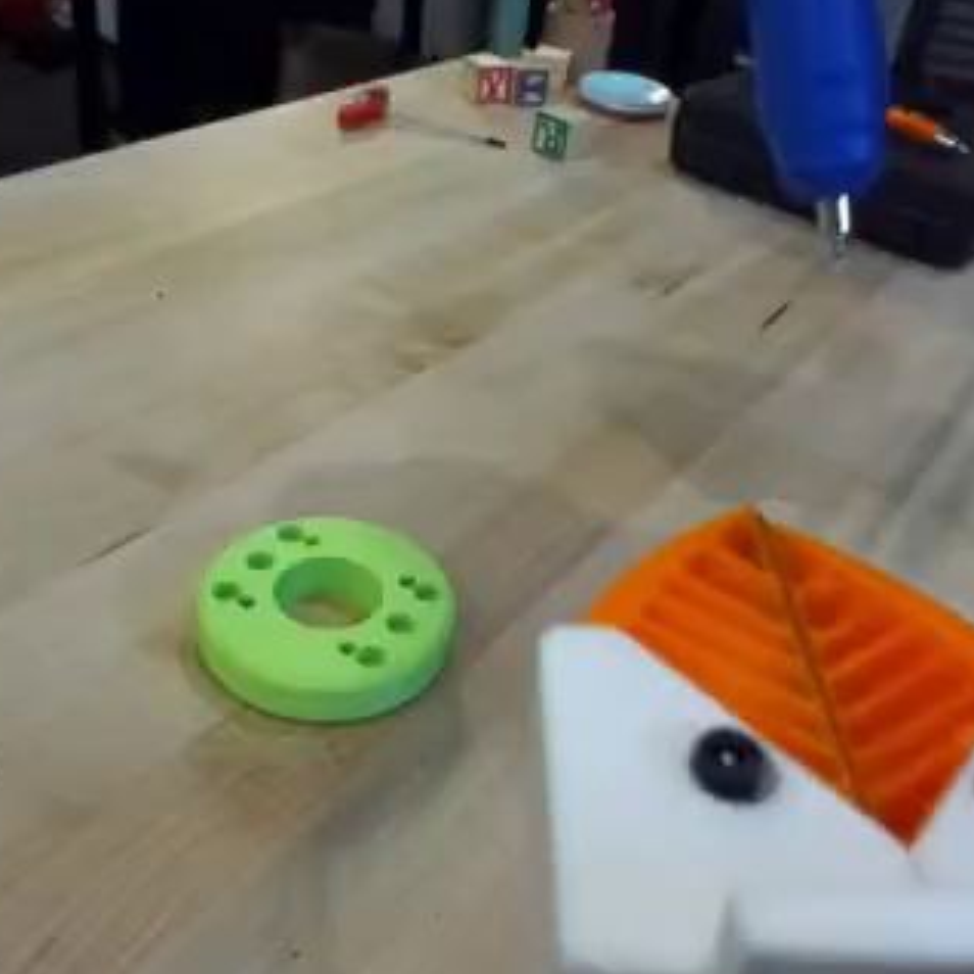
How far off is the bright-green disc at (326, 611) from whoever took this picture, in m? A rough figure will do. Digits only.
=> 0.40
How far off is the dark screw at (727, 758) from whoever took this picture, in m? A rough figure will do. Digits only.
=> 0.11
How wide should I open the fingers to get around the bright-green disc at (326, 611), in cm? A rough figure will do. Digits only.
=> 9
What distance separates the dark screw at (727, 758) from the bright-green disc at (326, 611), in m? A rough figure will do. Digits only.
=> 0.30
